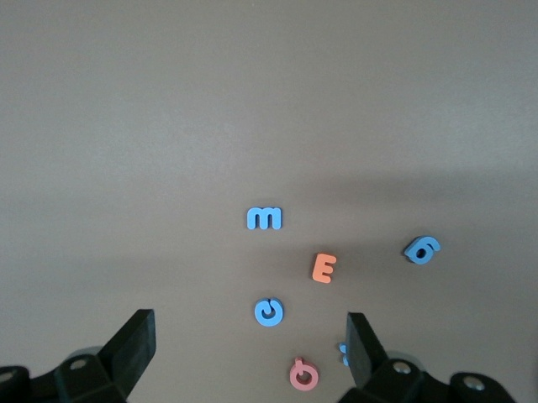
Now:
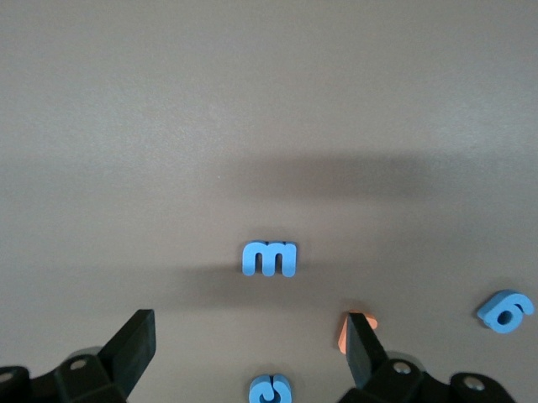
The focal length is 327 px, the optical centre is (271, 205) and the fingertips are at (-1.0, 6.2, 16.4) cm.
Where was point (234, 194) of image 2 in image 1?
[240, 177]
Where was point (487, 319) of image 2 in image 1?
[410, 255]
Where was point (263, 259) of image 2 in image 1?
[260, 218]
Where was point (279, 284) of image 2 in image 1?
[271, 235]
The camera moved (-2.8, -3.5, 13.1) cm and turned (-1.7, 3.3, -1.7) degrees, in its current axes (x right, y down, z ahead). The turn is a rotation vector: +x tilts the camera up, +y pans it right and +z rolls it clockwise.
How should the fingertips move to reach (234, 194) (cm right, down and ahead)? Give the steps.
Match in image 1: (240, 177)
Lens distortion: small
With the camera's turn undone = (240, 177) rotated by (1.7, -3.3, 1.7) degrees = (222, 166)
Disparity in y = 166 - 194 = -28 px
Pixels from centre = 166 - 205 = -39 px
Depth = (focal length * move down - pixels from centre * move ahead) / disparity = (327 * (-3.5) - (-39) * 13.1) / (-28) = (-1144.5 - (-510.9)) / (-28) = -633.6 / (-28) = 22.6 cm
Right of the camera = (x - centre x) * depth / focal length = (234 - 271) * 22.6 / 327 = -2.6 cm
Down from the camera = (y - centre y) * depth / focal length = (194 - 205) * 22.6 / 327 = -0.8 cm
Offset = (right, down, depth) - fingertips = (-2.6, -0.8, 22.6) - (-1.0, 6.2, 16.4) = (-1.6, -7.0, 6.2) cm
Would the fingertips close on that exact spot? no
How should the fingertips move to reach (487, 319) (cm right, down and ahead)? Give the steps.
Match in image 1: (410, 255)
Lens distortion: small
With the camera's turn undone = (410, 255) rotated by (1.7, -3.3, 1.7) degrees = (386, 248)
Disparity in x = 386 - 487 = -101 px
Pixels from centre = 386 - 271 = 115 px
Depth = (focal length * move right - pixels from centre * move ahead) / disparity = (327 * (-2.8) - 115 * 13.1) / (-101) = (-915.6 - 1506.5) / (-101) = -2422.1 / (-101) = 24.0 cm
Right of the camera ≈ 16.0 cm
Down from the camera ≈ 8.6 cm
Offset = (right, down, depth) - fingertips = (16.0, 8.6, 24.0) - (-1.0, 6.2, 16.4) = (17.0, 2.4, 7.6) cm
Would the fingertips close on that exact spot? no
